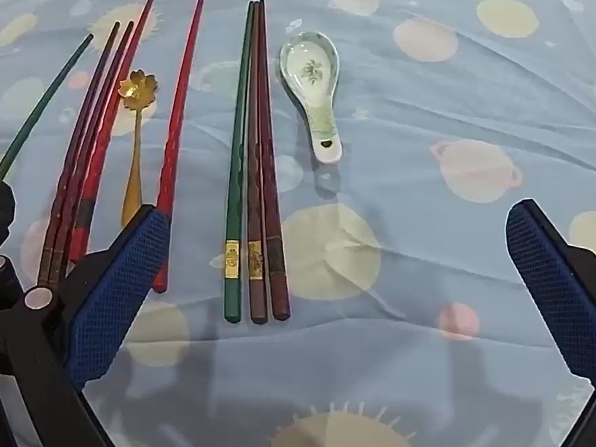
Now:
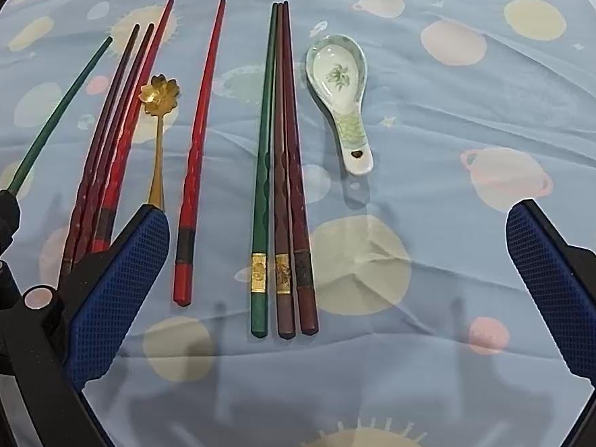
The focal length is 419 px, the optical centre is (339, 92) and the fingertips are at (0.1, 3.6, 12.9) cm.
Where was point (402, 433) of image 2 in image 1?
[376, 418]
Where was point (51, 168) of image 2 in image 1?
[33, 160]
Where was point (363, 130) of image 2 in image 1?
[333, 122]
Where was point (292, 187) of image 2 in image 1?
[265, 177]
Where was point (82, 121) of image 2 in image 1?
[63, 114]
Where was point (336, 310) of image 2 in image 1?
[308, 295]
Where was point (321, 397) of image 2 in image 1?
[295, 382]
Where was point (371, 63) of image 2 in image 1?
[345, 59]
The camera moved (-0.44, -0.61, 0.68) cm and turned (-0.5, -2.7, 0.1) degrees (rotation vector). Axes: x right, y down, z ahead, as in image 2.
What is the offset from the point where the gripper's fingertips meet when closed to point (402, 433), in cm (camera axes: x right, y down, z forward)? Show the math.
Match in image 1: (376, 418)
Lens distortion: too large to triangulate
Depth ≈ 12.9 cm
Right of the camera ≈ 2.6 cm
Down from the camera ≈ 14.2 cm
From the fingertips = (right, down, depth) - fingertips = (2.6, 14.2, 12.9) - (0.1, 3.6, 12.9) = (2.5, 10.6, 0.0) cm
Would closing now pinch that exact spot? no
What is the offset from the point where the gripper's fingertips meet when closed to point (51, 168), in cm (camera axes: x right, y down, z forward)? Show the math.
Match in image 1: (33, 160)
Lens distortion: too large to triangulate
Depth ≈ 22.4 cm
Right of the camera ≈ -18.9 cm
Down from the camera ≈ 5.0 cm
From the fingertips = (right, down, depth) - fingertips = (-18.9, 5.0, 22.4) - (0.1, 3.6, 12.9) = (-19.0, 1.4, 9.5) cm
Would closing now pinch that exact spot? no
